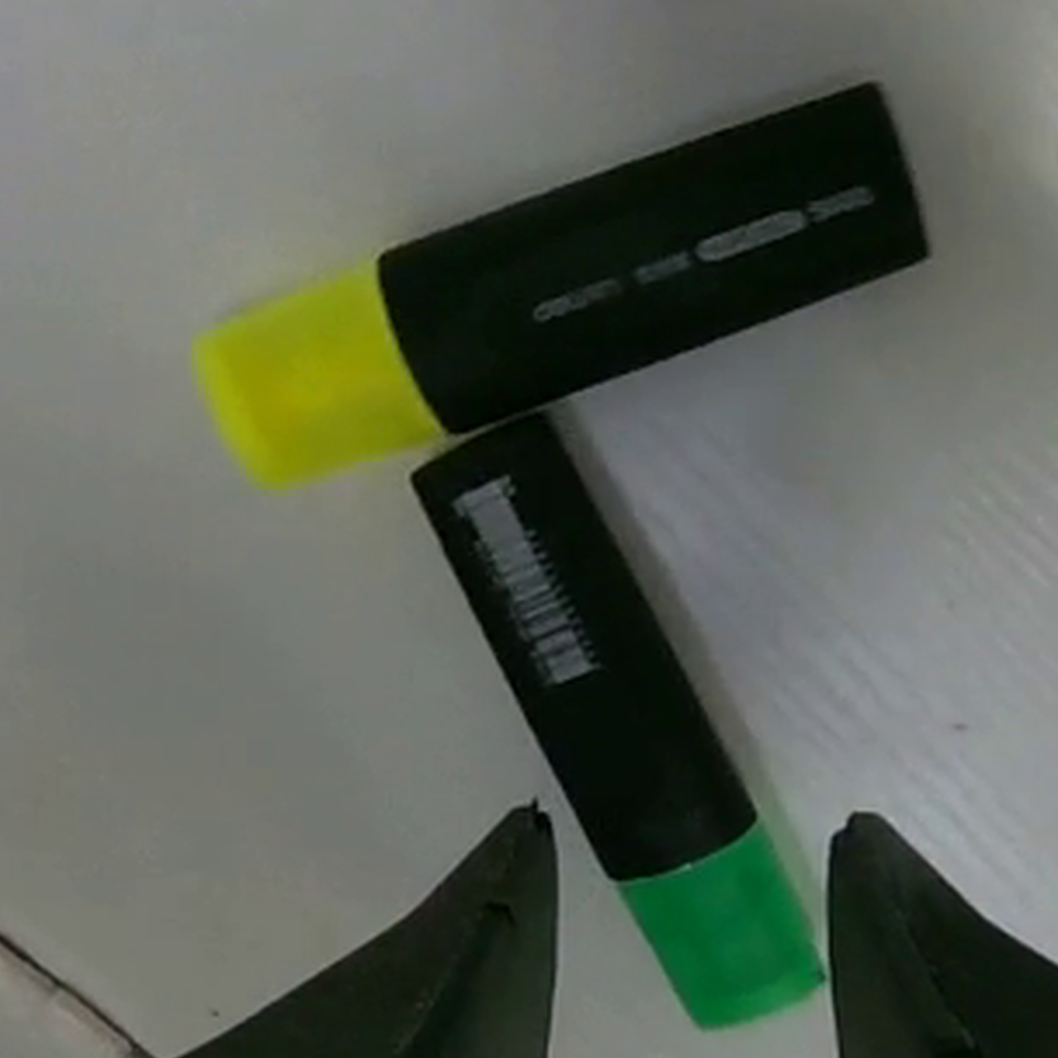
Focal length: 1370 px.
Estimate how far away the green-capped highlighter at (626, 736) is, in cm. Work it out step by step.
Actual size ≈ 10.3 cm
Opposite edges: (473, 442), (769, 1011)
Size in pixels = √((769 − 473)² + (1011 − 442)²) = 641 px
Depth = focal length × actual size / size in pixels = 1370 × 10.3 / 641 = 22.0 cm
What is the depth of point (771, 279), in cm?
18.1
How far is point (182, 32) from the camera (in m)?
0.19
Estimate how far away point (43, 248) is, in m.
0.21
